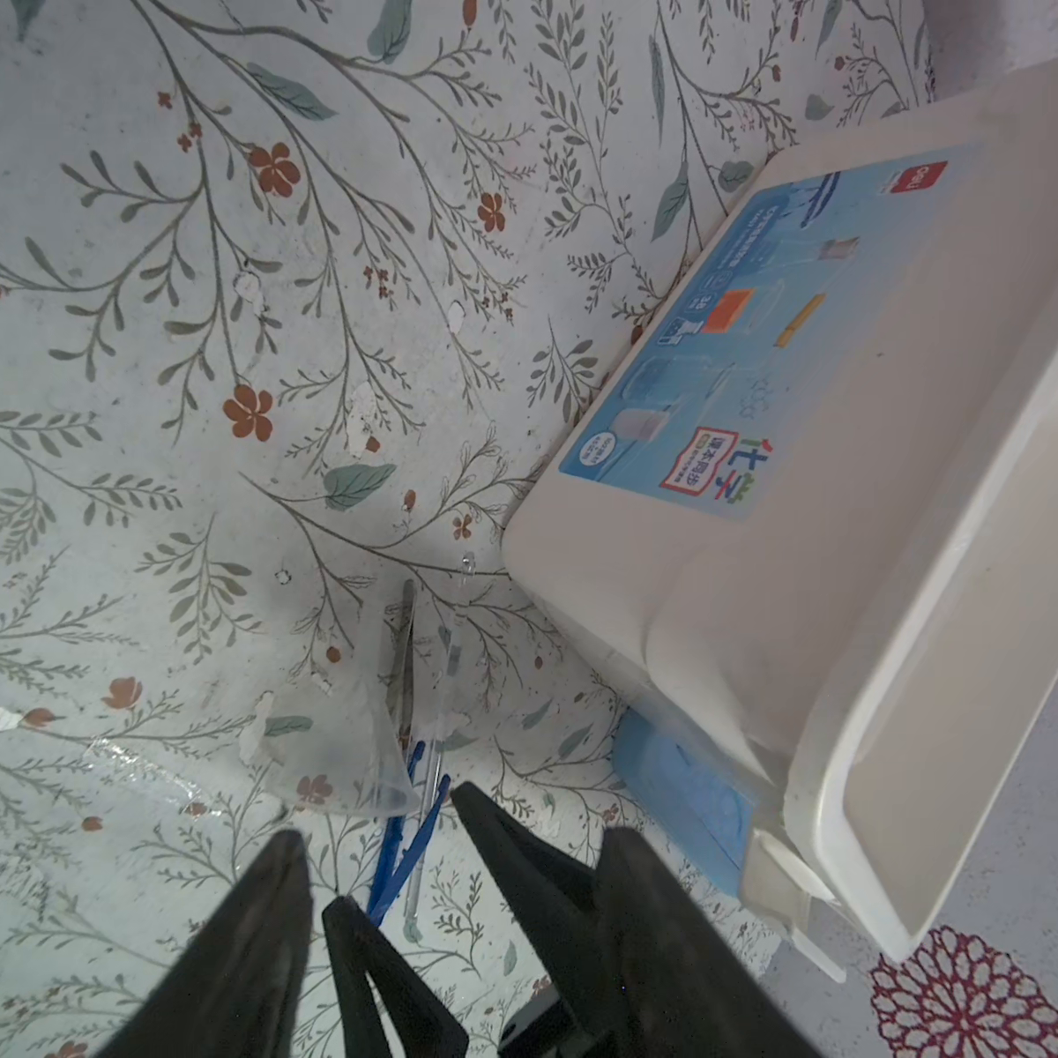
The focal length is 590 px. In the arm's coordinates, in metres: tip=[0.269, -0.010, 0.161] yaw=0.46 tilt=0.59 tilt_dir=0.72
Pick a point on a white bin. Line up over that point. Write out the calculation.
White bin: pixel (913, 402)
Where the gripper would land: (221, 549)
Gap right in the picture: about 0.180 m
Gap up in the picture: about 0.054 m
Picture right, in the arm's axes = (cos(yaw), sin(yaw)) = (cos(0.46), sin(0.46)) = (0.896, 0.444)
Picture up, in the arm's axes = (-sin(yaw), cos(yaw)) = (-0.444, 0.896)
Move = gap right * picture right + gap up * picture up = 0.180 * (0.896, 0.444) + 0.054 * (-0.444, 0.896) = (0.137, 0.128) m
Goal = tip + move = (0.269, -0.010) + (0.137, 0.128) = (0.406, 0.118) m
Length of the move = sqrt(0.137^2 + 0.128^2) = 0.187 m
Lined up to begin with (within 0.02 m)? 0.187 >= 0.02, so no
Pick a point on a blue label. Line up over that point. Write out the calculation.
Blue label: pixel (778, 302)
Where the gripper would land: (221, 549)
Gap right in the picture: about 0.219 m
Gap up in the picture: about 0.082 m
Picture right, in the arm's axes = (cos(yaw), sin(yaw)) = (cos(0.46), sin(0.46)) = (0.896, 0.444)
Picture up, in the arm's axes = (-sin(yaw), cos(yaw)) = (-0.444, 0.896)
Move = gap right * picture right + gap up * picture up = 0.219 * (0.896, 0.444) + 0.082 * (-0.444, 0.896) = (0.160, 0.171) m
Goal = tip + move = (0.269, -0.010) + (0.160, 0.171) = (0.429, 0.161) m
Length of the move = sqrt(0.160^2 + 0.171^2) = 0.234 m
Lined up to begin with (within 0.02 m)? 0.234 >= 0.02, so no
